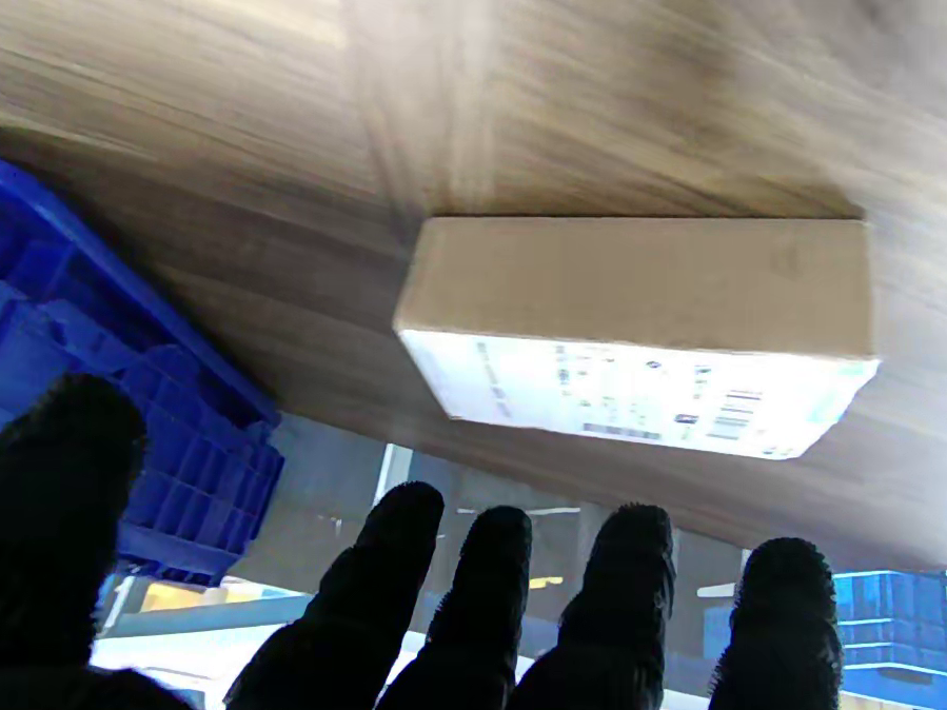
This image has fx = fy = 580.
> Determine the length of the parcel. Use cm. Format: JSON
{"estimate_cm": 12.9}
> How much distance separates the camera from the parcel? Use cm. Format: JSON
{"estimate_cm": 16.0}
